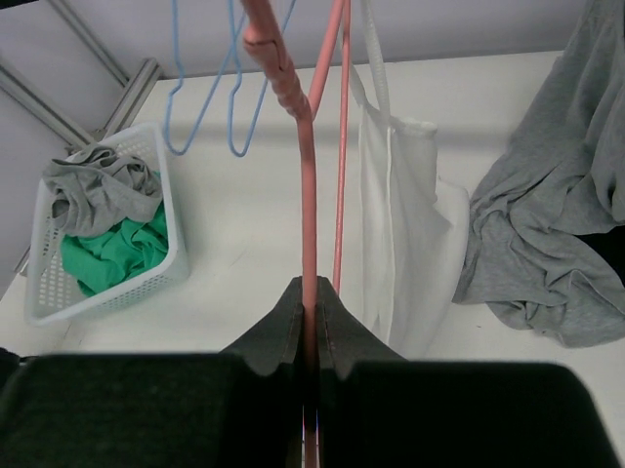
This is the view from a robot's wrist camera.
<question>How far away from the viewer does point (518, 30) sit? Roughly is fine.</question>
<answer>687 mm</answer>
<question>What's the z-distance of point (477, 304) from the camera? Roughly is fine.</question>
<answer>506 mm</answer>
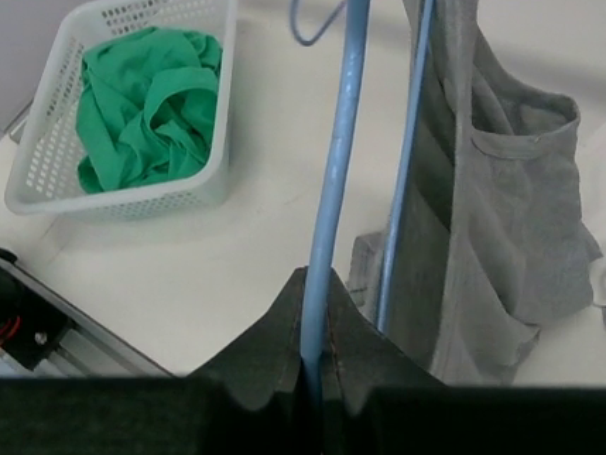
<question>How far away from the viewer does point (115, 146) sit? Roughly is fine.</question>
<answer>638 mm</answer>
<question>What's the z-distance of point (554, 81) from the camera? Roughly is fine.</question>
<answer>627 mm</answer>
